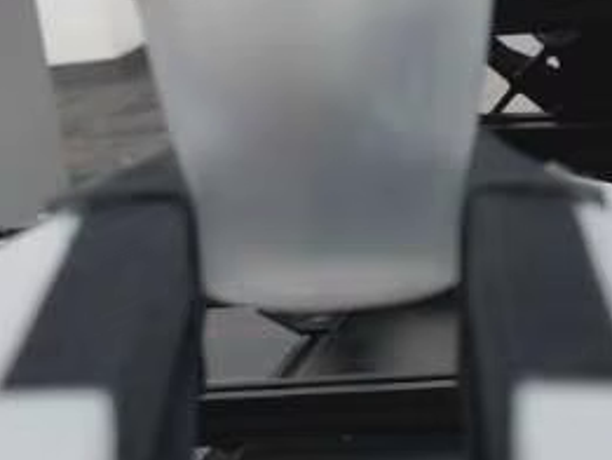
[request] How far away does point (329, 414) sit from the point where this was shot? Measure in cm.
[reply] 71.0cm
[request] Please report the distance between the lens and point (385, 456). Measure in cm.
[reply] 65.2cm
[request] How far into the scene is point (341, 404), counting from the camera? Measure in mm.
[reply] 710mm
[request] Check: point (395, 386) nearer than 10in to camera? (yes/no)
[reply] No
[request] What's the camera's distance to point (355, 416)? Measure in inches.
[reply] 27.7in
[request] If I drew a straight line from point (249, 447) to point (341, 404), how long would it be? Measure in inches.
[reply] 1.9in
